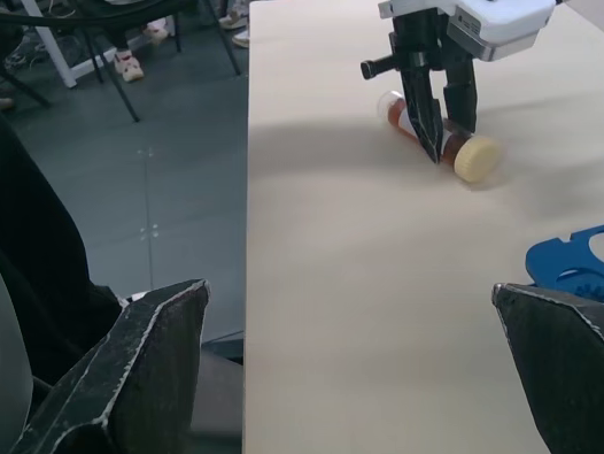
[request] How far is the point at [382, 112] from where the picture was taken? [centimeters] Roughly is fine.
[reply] 40 centimeters
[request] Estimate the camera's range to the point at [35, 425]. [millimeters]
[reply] 56 millimeters
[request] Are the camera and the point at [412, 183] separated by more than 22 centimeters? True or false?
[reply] True
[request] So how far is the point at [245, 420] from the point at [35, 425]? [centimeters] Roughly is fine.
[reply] 18 centimeters
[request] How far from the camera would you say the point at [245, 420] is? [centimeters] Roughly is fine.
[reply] 23 centimeters
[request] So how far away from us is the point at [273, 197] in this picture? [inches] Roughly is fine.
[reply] 14 inches
